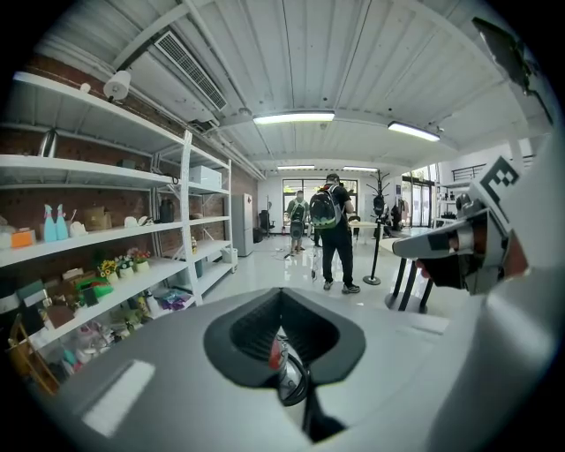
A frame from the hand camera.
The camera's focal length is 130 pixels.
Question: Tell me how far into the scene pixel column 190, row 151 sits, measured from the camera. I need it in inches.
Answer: 45.2 inches

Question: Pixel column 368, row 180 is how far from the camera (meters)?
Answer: 4.546 meters

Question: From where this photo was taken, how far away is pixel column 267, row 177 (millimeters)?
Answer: 5026 millimeters

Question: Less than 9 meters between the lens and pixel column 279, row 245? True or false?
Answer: true

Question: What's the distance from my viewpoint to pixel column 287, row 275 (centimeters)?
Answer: 208.2 centimeters

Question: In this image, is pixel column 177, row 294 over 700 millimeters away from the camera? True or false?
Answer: true

